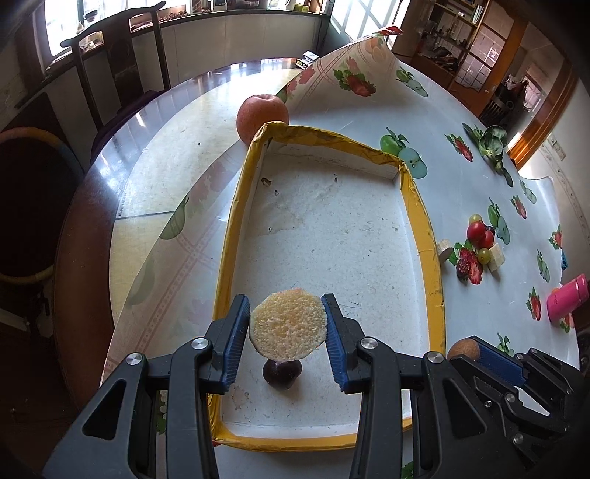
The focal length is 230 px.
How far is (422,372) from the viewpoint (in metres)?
0.061

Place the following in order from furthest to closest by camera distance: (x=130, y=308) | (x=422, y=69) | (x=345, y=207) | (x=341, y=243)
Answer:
(x=422, y=69), (x=345, y=207), (x=341, y=243), (x=130, y=308)

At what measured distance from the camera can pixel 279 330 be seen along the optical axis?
99 millimetres

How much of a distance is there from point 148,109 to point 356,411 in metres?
0.588

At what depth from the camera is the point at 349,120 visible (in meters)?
0.319

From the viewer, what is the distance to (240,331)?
95mm

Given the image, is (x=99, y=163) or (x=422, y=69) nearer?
(x=99, y=163)

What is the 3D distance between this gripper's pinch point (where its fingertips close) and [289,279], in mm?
68

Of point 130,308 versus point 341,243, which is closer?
point 130,308

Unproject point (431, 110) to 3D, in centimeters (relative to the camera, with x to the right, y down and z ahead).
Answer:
(32.0, -28.5, 35.4)

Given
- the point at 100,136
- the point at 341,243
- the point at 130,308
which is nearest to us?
the point at 130,308

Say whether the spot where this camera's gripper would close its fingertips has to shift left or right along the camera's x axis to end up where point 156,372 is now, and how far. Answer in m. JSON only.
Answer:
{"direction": "left", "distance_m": 0.045}

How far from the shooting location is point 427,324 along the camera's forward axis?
0.178 meters

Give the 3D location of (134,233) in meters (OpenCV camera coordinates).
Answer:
(-0.181, -0.011, 0.234)

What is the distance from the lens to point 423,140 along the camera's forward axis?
0.322m

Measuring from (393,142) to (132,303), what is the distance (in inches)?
15.50

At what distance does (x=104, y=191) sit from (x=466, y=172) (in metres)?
0.622

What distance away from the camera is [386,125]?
1.060 ft

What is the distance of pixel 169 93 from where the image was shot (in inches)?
15.41

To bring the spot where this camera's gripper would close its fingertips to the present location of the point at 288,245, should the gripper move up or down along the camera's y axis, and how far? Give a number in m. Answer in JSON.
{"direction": "up", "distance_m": 0.031}

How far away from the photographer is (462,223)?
0.904 feet

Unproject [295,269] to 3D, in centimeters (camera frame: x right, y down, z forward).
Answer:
(1.0, 2.4, 20.3)

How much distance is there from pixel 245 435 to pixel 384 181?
0.317 metres

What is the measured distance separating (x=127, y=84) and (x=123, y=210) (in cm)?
83.5

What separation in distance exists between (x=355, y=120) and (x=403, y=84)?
0.217 meters

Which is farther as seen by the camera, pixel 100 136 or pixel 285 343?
pixel 100 136

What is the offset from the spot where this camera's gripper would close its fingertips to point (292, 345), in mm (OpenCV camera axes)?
(4, 12, -36)
